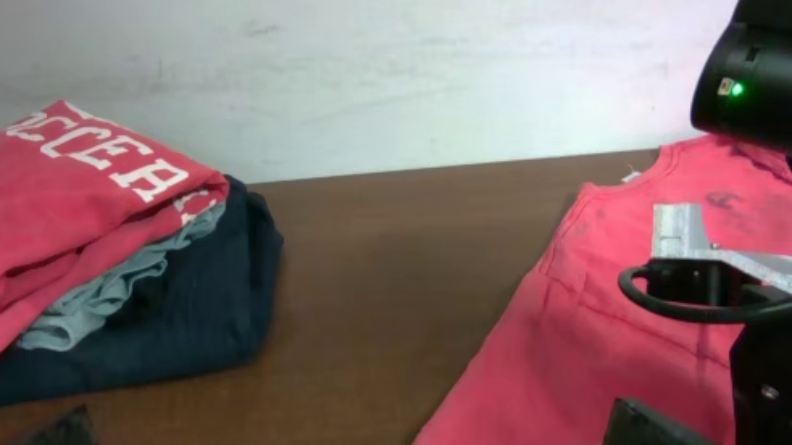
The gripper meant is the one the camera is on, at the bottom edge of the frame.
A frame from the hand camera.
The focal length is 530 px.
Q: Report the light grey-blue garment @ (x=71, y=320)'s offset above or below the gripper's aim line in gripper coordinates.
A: down by 10.8 cm
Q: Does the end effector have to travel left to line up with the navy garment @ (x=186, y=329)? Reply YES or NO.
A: YES
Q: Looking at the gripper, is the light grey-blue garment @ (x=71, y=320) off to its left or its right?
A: left
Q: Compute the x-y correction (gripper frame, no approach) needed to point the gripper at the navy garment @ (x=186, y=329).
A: left by 10.8 cm, down by 12.6 cm
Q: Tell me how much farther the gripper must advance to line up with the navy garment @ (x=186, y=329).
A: ~20.7 cm
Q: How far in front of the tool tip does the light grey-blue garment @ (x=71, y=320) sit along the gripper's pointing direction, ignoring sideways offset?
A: ~19.1 cm
